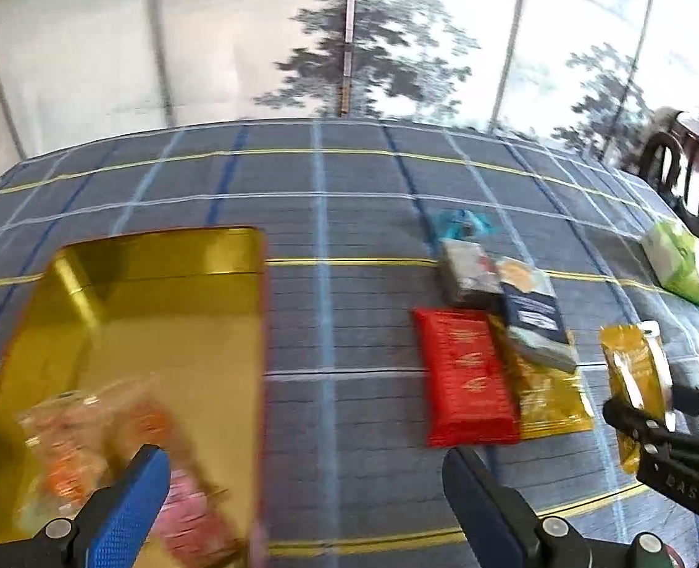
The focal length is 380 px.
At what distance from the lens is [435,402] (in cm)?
22.6

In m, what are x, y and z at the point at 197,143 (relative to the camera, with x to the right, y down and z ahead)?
(-0.205, -0.205, 0.480)

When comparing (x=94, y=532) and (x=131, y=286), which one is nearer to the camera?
(x=94, y=532)

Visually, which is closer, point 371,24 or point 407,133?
point 407,133

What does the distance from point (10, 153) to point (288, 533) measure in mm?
1298

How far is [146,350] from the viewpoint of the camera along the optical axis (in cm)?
23.8

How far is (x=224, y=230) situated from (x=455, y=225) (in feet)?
0.675

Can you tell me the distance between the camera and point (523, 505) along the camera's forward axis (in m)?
0.073

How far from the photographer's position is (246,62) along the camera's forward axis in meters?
0.855

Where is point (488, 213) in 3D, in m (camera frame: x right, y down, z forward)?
(0.156, -0.082, 0.405)

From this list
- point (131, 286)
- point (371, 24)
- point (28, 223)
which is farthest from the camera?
point (371, 24)

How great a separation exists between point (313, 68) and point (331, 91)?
80 mm

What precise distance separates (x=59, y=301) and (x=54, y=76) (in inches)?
37.36

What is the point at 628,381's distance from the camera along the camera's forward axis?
19.5cm

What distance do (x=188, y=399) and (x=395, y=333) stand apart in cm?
15.0

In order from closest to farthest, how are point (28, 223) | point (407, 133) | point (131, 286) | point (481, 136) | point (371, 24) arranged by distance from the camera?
point (131, 286) < point (28, 223) < point (407, 133) < point (481, 136) < point (371, 24)

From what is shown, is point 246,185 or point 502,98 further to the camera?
point 502,98

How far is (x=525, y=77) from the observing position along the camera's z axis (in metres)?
0.979

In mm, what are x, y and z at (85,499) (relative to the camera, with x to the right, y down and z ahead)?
(-133, 105, 135)

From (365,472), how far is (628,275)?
398 millimetres

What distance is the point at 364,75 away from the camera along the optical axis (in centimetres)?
91.5

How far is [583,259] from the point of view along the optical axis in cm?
37.6

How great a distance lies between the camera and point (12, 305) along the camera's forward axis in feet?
0.831
